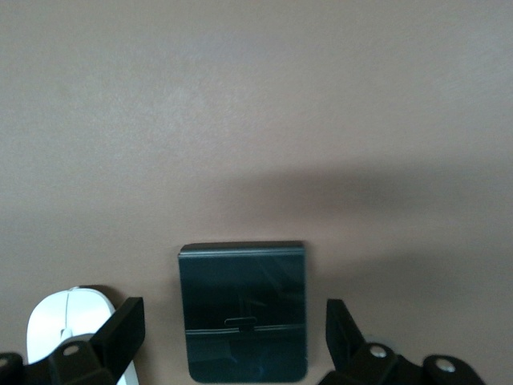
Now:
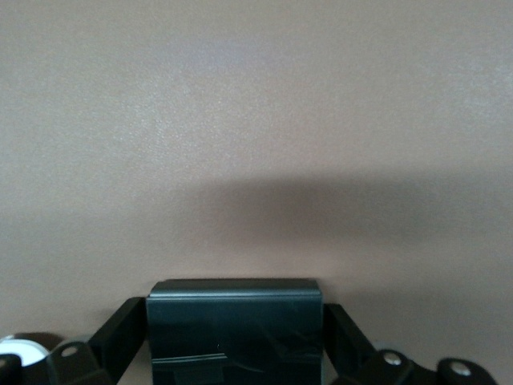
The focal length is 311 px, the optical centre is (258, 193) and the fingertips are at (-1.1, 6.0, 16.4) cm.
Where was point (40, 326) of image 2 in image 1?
[96, 280]
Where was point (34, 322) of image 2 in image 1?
[92, 277]
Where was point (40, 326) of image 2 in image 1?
[96, 281]
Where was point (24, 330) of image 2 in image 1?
[84, 283]
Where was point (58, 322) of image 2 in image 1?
[110, 277]
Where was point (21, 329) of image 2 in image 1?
[82, 282]
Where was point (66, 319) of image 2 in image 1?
[116, 275]
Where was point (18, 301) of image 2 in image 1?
[80, 262]
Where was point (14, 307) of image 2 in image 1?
[76, 266]
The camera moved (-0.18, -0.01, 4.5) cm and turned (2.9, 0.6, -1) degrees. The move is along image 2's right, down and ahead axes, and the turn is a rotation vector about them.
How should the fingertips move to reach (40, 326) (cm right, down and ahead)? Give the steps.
Same point in image 1: (96, 280)
Lens distortion: small
Without the rotation = (96, 280) rotated by (-2.9, -0.6, 1) degrees = (88, 295)
Shift in x = 88 - 40 = 48 px
Pixels from centre = 88 - 258 = -170 px
Depth = (focal length * move right - pixels from centre * move ahead) / shift = (311 * (-0.18) - (-170) * 4.5) / 48 = (-55.98 - (-765)) / 48 = 709.02 / 48 = 14.8 cm
Right of the camera = (x - centre x) * depth / focal length = (40 - 258) * 14.8 / 311 = -10.4 cm
Down from the camera = (y - centre y) * depth / focal length = (326 - 193) * 14.8 / 311 = 6.3 cm
From the fingertips = (right, down, depth) - fingertips = (-10.4, 6.3, 14.8) - (-1.1, 6.0, 16.4) = (-9.3, 0.3, -1.6) cm
If I closed now, would that point be between the fingertips? no
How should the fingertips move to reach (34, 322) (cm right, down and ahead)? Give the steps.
Same point in image 1: (92, 277)
Lens distortion: small
Without the rotation = (92, 277) rotated by (-2.9, -0.6, 1) degrees = (84, 292)
Shift in x = 84 - 34 = 50 px
Pixels from centre = 84 - 258 = -174 px
Depth = (focal length * move right - pixels from centre * move ahead) / shift = (311 * (-0.18) - (-174) * 4.5) / 50 = (-55.98 - (-783)) / 50 = 727.02 / 50 = 14.5 cm
Right of the camera: about -10.6 cm
Down from the camera: about 6.1 cm
From the fingertips = (right, down, depth) - fingertips = (-10.6, 6.1, 14.5) - (-1.1, 6.0, 16.4) = (-9.5, 0.1, -1.9) cm
If I closed now, would that point be between the fingertips? no
